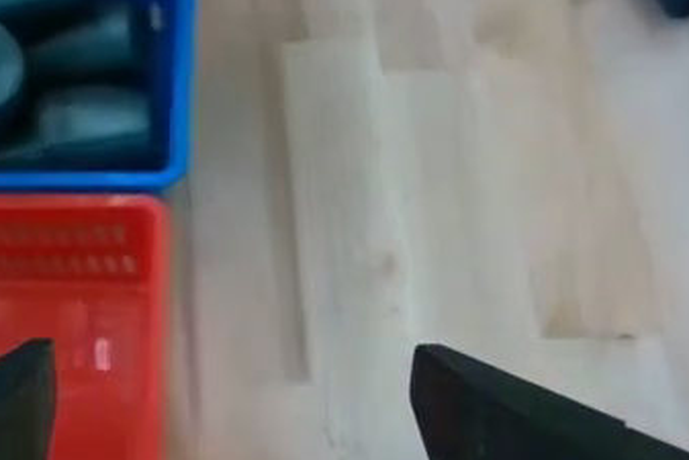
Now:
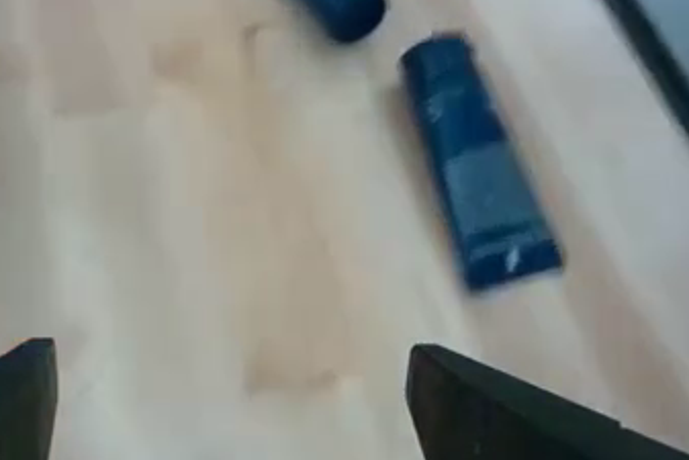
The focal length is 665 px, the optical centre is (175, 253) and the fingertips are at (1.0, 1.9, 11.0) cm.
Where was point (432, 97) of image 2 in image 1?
out of view
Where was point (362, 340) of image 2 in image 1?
[667, 307]
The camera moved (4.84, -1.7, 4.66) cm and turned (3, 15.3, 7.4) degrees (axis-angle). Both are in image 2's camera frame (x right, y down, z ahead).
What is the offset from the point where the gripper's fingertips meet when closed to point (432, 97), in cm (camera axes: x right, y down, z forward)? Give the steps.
Match in image 1: out of view, so can't triangulate
Depth ≈ 26.2 cm
Right of the camera = (x - centre x) * depth / focal length = (432 - 175) * 26.2 / 665 = 10.1 cm
Down from the camera = (y - centre y) * depth / focal length = (97 - 253) * 26.2 / 665 = -6.1 cm
Offset = (right, down, depth) - fingertips = (10.1, -6.1, 26.2) - (1.0, 1.9, 11.0) = (9.1, -8.0, 15.2) cm
Would closing now pinch that exact spot? no
